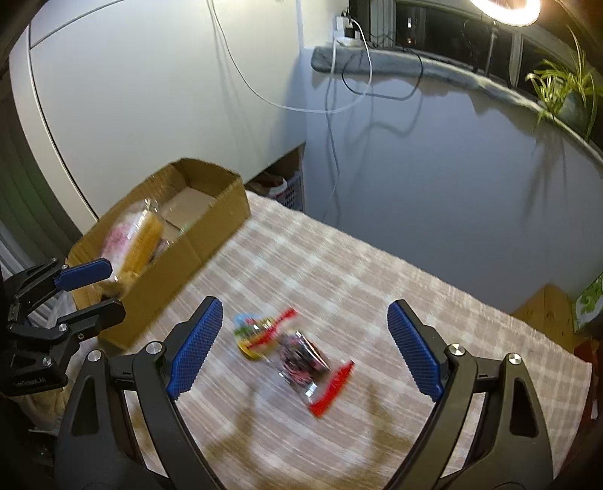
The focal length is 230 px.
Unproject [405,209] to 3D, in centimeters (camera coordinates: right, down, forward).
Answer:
(31.5, -8.9, 66.4)

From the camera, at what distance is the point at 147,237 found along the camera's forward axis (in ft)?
0.723

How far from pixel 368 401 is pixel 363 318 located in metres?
0.083

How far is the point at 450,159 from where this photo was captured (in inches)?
18.76

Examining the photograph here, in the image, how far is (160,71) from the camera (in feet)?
0.874

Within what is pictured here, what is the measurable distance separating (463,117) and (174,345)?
24.03 inches

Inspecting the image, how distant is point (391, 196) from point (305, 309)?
1.829 ft

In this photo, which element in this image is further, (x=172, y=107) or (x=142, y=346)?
(x=172, y=107)

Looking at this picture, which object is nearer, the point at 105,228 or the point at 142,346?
the point at 142,346

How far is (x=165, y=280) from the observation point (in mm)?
213

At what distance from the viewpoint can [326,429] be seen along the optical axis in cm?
14.5

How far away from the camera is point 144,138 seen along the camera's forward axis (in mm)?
312

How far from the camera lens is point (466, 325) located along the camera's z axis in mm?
190

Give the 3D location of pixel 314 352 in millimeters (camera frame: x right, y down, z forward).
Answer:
(9, 90, 167)

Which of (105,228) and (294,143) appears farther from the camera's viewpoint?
(294,143)

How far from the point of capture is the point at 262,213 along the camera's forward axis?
1.034 feet

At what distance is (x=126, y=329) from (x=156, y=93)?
372mm

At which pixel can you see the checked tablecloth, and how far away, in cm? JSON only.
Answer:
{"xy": [377, 286], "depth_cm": 23.4}
